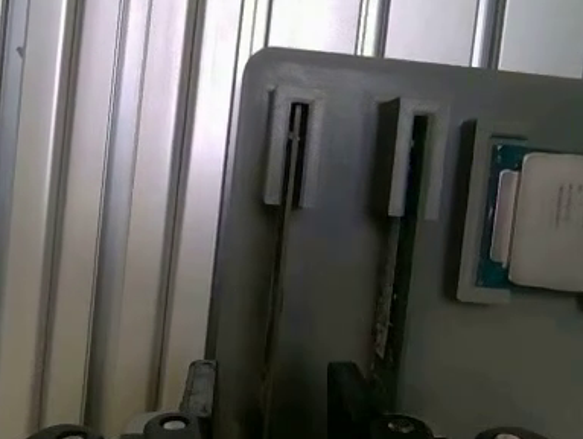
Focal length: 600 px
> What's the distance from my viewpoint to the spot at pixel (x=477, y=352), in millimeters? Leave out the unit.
210
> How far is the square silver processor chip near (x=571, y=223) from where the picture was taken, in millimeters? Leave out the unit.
196
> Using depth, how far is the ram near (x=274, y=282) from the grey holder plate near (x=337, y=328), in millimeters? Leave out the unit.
27
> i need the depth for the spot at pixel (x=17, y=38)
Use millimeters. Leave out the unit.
191
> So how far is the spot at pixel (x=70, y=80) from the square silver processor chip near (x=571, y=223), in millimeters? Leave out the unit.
168
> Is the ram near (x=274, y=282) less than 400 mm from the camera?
Yes
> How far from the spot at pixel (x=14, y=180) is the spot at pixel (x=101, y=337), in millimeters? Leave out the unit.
62
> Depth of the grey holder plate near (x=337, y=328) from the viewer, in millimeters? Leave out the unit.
204
